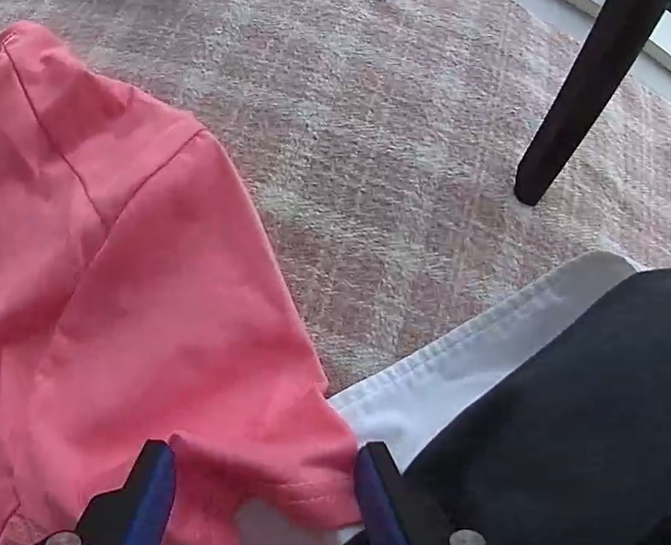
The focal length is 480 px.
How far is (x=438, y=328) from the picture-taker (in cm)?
16.2

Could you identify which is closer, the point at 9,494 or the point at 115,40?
the point at 9,494

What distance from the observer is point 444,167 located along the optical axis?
177 millimetres

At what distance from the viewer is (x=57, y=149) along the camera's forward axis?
152 mm

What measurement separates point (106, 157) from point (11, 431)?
0.335 feet

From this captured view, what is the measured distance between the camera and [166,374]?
139mm

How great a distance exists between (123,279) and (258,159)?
0.064 meters

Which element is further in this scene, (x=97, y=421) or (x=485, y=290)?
(x=485, y=290)

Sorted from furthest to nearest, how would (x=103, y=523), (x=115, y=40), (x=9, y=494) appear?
(x=115, y=40), (x=9, y=494), (x=103, y=523)

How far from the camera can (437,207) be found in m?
0.173

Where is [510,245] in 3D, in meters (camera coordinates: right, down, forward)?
(0.066, -0.011, 0.174)

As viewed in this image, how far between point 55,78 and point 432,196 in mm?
152

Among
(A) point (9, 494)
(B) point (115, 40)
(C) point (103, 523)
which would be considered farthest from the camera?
(B) point (115, 40)

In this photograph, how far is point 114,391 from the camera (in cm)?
13.5

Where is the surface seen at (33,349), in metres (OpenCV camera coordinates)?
(-0.102, 0.024, 0.139)

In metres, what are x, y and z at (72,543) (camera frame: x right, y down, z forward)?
(-0.046, 0.048, 0.066)

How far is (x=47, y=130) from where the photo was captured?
0.151 meters

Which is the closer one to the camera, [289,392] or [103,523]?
[103,523]

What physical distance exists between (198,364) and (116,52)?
0.137 m

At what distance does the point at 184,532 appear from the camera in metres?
0.119

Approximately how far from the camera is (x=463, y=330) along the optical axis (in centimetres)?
15.1

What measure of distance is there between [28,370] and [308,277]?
10.2 centimetres

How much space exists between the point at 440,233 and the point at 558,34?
0.474ft
